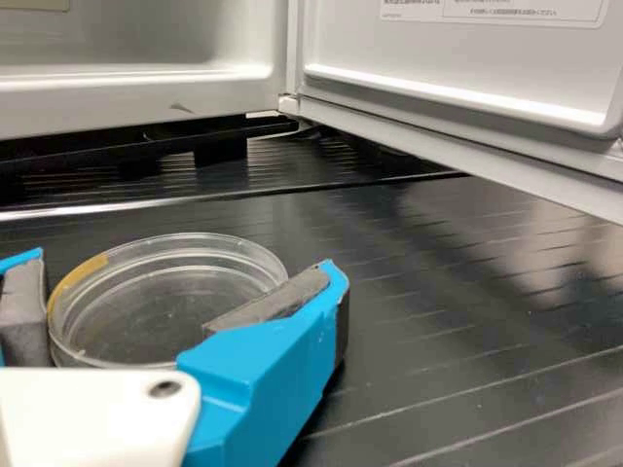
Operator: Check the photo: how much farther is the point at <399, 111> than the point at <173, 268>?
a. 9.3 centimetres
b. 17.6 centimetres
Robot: a
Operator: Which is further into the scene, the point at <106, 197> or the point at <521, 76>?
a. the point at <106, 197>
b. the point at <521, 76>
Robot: a
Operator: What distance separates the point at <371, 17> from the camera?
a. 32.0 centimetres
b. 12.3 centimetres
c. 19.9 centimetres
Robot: a
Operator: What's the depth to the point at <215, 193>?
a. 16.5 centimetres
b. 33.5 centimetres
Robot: b
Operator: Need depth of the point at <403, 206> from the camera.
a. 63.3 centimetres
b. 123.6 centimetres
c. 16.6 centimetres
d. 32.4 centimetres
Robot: d
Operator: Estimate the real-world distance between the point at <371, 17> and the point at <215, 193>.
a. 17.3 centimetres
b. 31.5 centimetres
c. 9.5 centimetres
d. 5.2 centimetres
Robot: a
